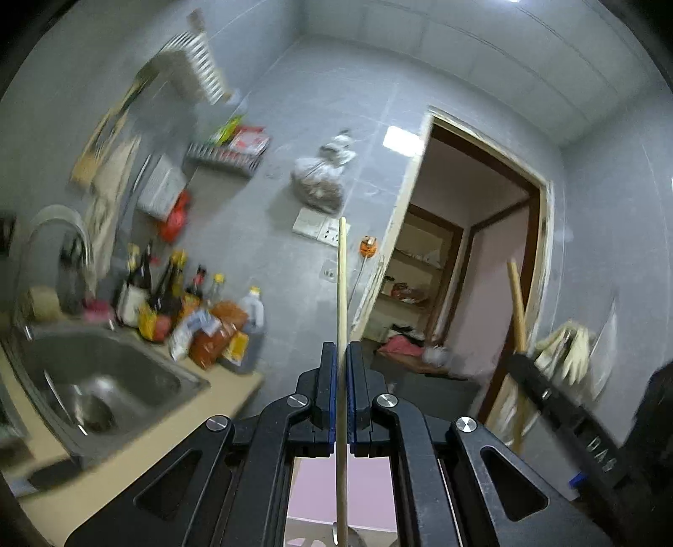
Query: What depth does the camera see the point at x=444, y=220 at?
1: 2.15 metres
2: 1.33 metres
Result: 1
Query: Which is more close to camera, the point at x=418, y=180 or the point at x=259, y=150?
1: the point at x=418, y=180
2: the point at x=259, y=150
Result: 2
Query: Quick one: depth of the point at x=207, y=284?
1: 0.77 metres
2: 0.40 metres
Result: 1
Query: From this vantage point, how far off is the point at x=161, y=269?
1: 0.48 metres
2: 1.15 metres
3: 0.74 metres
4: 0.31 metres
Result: 3
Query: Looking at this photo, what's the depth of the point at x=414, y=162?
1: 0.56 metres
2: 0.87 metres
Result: 2
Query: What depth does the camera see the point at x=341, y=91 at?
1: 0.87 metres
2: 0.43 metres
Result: 1
